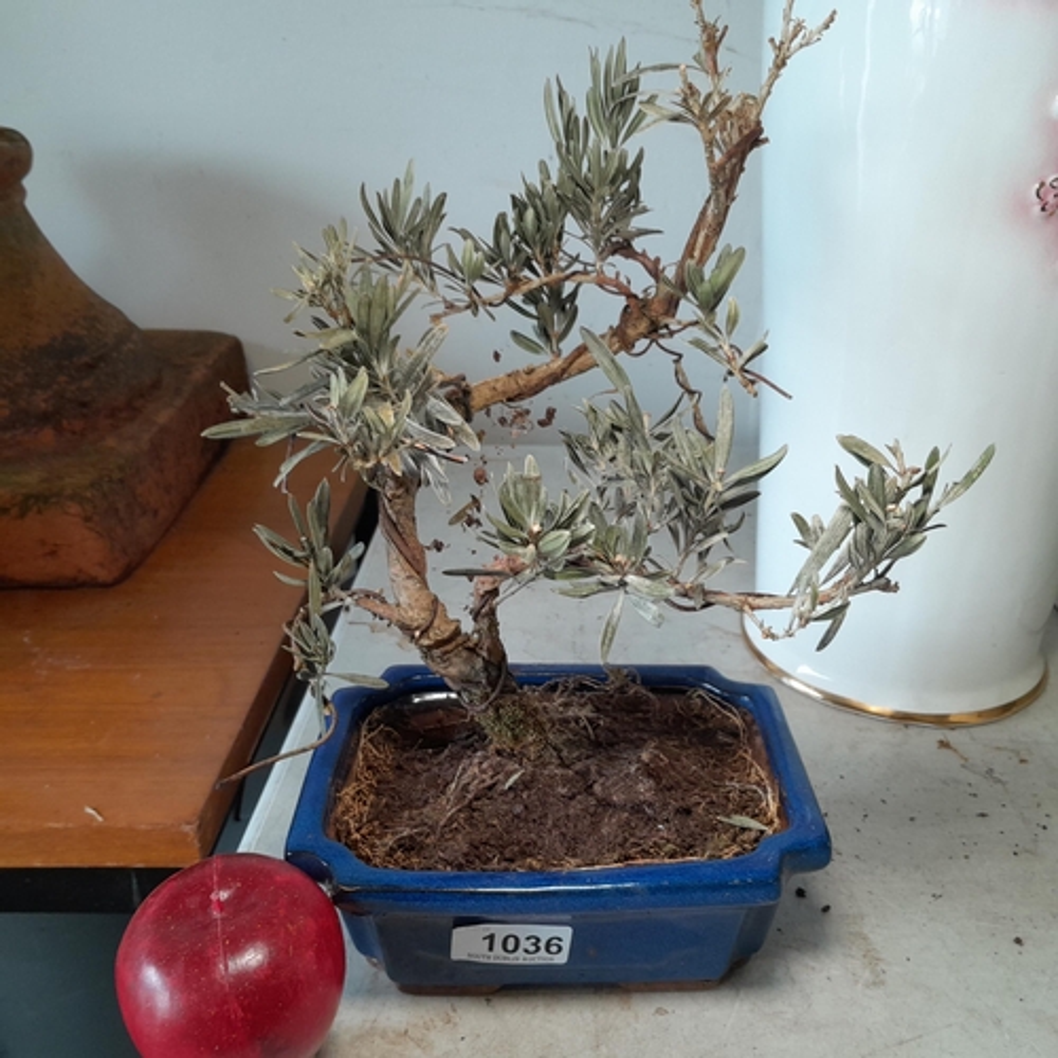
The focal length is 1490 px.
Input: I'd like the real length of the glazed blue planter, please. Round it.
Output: about 0.20 meters
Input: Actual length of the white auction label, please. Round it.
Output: about 0.04 meters
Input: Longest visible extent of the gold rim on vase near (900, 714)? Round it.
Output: about 0.14 meters
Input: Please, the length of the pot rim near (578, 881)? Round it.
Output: about 0.19 meters
